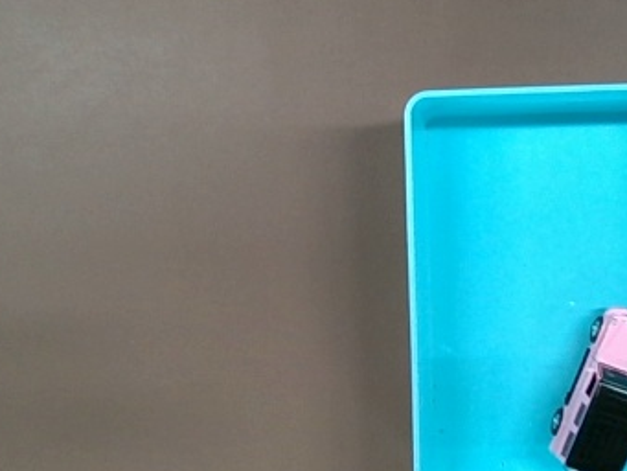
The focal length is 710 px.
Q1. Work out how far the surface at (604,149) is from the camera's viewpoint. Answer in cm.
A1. 48.7cm

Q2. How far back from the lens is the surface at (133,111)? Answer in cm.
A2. 54.5cm

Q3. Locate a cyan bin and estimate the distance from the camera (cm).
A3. (420,326), 44.9cm

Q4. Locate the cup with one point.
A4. not found

